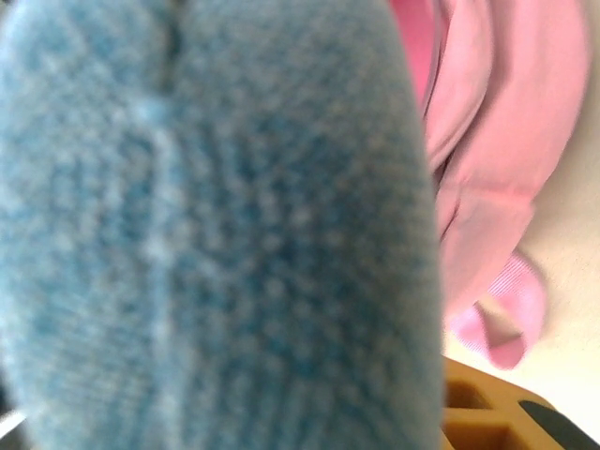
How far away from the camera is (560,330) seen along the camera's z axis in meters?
0.18

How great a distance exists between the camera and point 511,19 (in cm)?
17.1

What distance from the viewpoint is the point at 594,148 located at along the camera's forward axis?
0.17 m

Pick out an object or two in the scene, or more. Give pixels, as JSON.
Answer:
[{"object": "pink bag", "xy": [497, 141]}, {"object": "blue pouch", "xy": [206, 234]}]

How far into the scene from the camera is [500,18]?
0.17 m

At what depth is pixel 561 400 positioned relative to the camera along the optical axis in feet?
0.61

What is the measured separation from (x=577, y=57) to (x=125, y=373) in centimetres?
21.0

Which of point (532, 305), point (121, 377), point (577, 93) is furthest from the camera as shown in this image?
point (532, 305)

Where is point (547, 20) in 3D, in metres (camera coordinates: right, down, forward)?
(0.113, -0.092, 0.167)

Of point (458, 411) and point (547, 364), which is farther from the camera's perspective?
point (547, 364)

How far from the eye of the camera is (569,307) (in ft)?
0.59

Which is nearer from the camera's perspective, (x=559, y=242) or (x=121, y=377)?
(x=121, y=377)

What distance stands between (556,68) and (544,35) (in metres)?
0.02

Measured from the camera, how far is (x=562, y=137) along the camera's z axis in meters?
0.17

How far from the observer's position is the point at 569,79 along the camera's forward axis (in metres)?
0.17

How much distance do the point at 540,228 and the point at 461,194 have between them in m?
0.04

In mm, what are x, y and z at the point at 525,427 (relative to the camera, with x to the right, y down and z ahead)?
(34, 31, 55)
